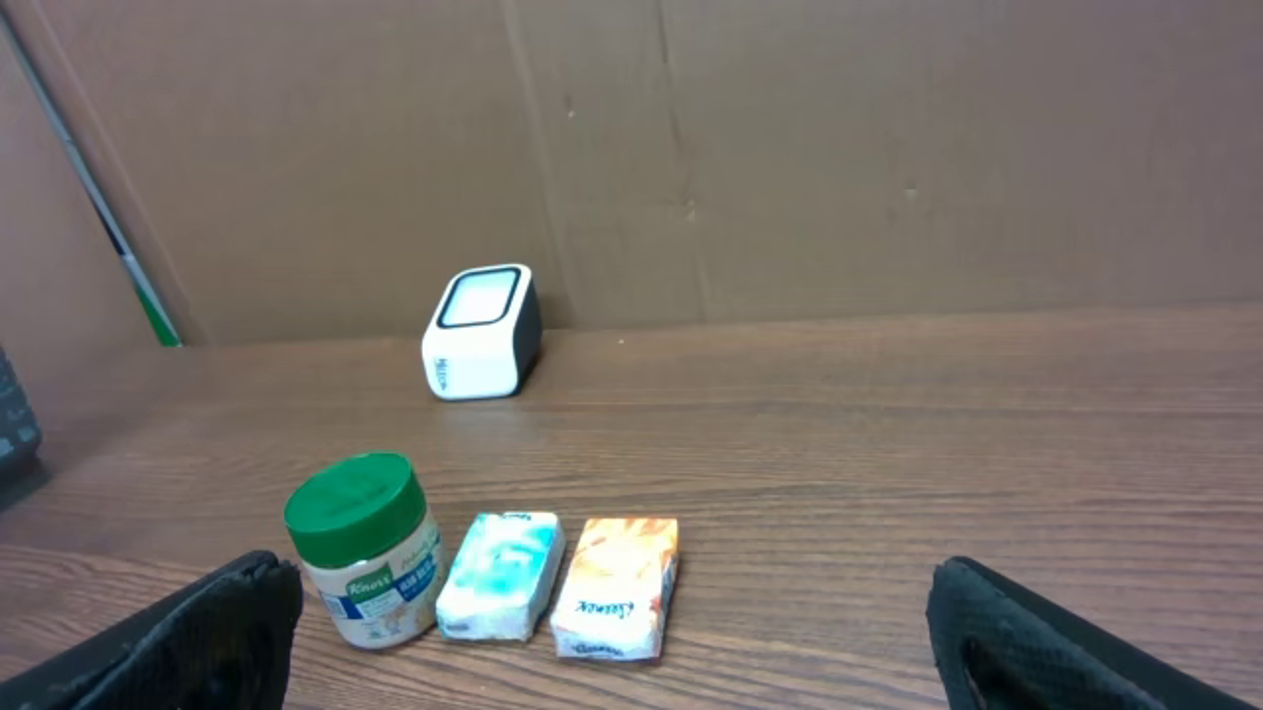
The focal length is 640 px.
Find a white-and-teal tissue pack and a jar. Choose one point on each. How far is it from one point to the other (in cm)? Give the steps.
White-and-teal tissue pack: at (494, 600), depth: about 32.3 cm
Jar: at (362, 525), depth: about 30.6 cm
Gap across the image: about 7.4 cm
Depth gap = 32.3 - 30.6 = 1.7 cm
Distance = sqrt(gap across the image^2 + depth gap^2) = sqrt(7.4^2 + 1.7^2) = 7.6 cm
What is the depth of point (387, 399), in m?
0.63
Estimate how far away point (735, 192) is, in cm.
59.0
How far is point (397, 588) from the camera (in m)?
0.32
